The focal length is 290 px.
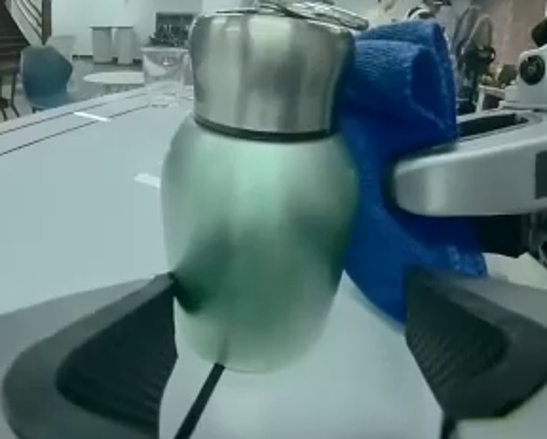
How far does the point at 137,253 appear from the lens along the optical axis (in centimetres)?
18.8

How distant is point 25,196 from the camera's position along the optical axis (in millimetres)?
208

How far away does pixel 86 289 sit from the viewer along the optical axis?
0.513ft

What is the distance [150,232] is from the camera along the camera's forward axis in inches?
8.18
